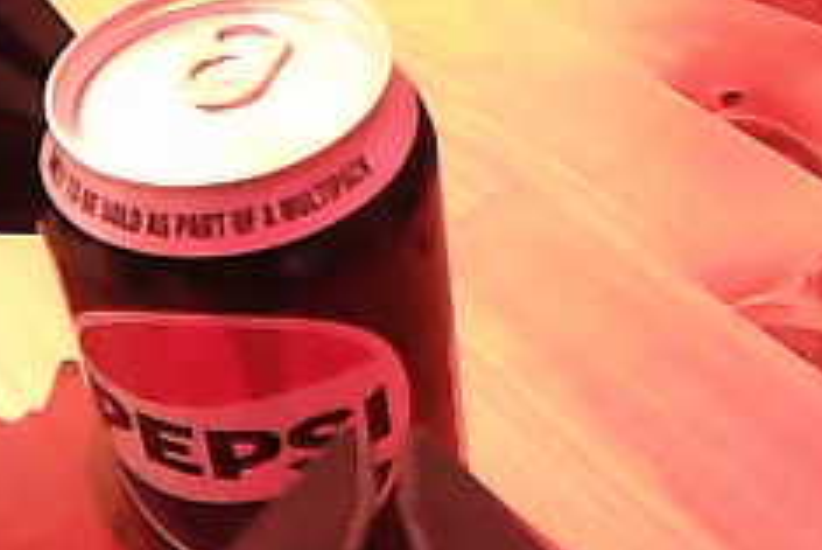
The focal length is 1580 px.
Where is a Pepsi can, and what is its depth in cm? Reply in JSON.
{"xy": [239, 155], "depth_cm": 22.8}
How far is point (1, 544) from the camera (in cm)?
32.2
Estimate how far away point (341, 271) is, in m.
0.23
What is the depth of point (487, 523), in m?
0.11
